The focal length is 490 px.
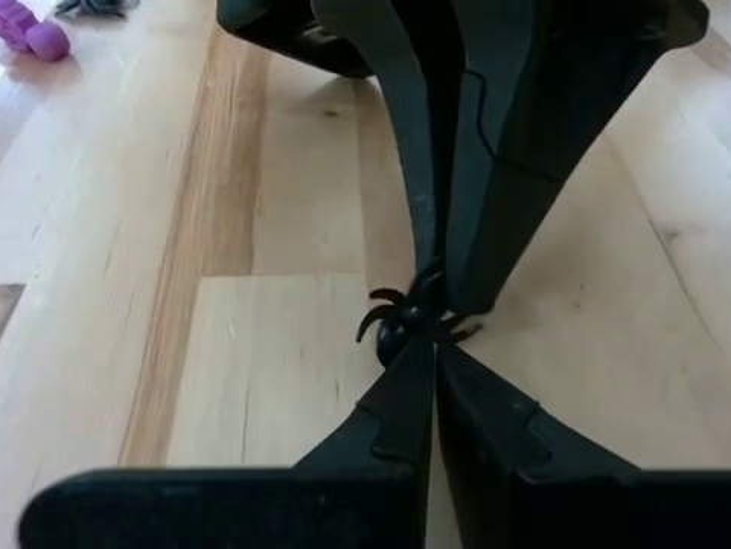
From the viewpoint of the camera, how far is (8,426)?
106mm

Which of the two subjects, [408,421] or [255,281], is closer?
[408,421]

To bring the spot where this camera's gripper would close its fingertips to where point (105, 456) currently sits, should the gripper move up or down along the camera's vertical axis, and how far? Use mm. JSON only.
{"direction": "down", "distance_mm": 17}

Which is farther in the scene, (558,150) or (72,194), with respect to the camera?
(72,194)

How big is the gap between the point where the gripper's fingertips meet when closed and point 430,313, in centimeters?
1.3

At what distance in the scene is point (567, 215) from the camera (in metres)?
0.148

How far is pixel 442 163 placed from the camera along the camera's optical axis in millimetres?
114

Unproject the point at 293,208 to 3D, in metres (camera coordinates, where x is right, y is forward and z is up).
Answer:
(-0.021, 0.148, 0.020)

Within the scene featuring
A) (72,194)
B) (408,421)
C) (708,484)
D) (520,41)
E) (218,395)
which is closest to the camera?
(708,484)

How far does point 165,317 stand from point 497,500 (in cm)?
9.1

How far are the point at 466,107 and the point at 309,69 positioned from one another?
4.48 inches

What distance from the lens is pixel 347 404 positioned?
0.110 meters

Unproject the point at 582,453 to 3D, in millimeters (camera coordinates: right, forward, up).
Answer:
(27, 59, -22)

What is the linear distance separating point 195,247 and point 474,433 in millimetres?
95

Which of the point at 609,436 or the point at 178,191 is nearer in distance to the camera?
the point at 609,436

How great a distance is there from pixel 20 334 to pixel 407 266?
3.78 inches

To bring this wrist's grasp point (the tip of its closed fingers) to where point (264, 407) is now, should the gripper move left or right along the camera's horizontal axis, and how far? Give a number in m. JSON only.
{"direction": "left", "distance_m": 0.038}

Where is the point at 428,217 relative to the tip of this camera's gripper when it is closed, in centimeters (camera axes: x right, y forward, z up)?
(-0.1, 0.7, 3.3)

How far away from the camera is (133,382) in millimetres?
113

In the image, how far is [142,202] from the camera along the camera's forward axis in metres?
0.148

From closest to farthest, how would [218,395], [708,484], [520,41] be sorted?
[708,484], [520,41], [218,395]

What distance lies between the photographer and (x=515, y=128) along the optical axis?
0.096 m

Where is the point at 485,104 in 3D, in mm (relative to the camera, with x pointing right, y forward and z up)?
(24, 98, 34)

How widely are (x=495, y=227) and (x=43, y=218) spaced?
0.412ft

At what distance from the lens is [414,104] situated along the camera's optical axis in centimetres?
11.5

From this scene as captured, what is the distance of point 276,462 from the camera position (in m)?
0.102

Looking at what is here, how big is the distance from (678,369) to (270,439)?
9.8cm
